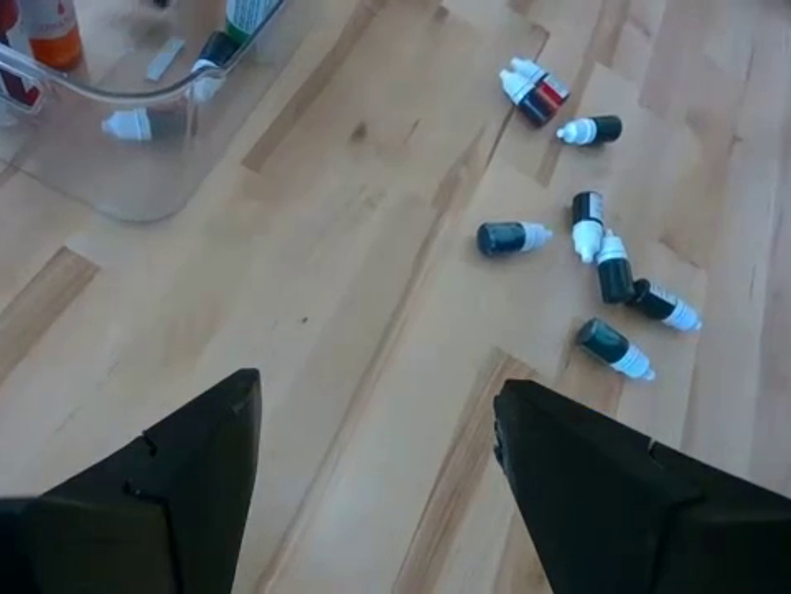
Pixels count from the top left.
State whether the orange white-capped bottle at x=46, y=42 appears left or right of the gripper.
Left.

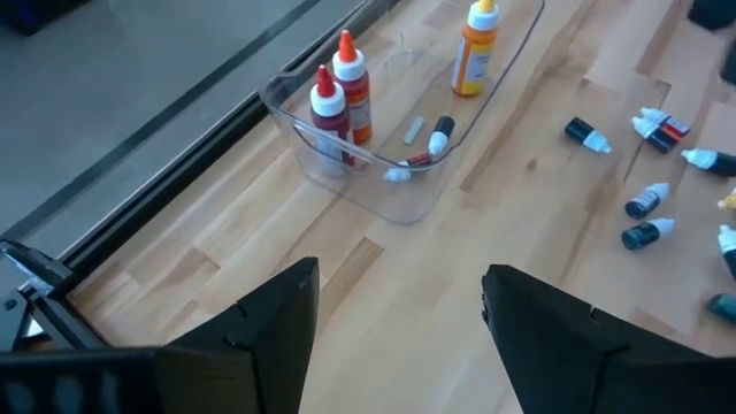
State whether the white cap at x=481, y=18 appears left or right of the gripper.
Right.

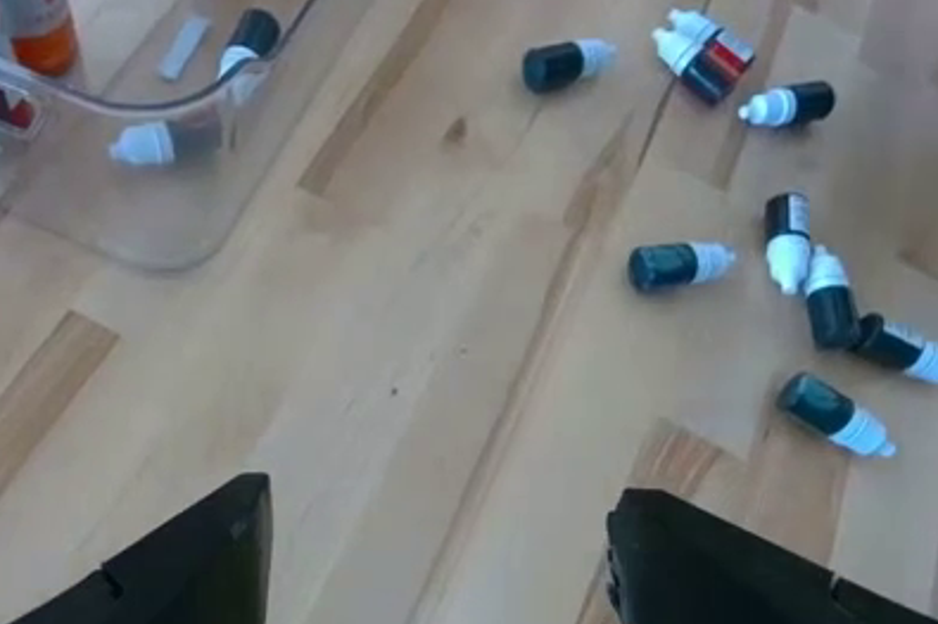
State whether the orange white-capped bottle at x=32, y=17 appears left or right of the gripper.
Left.

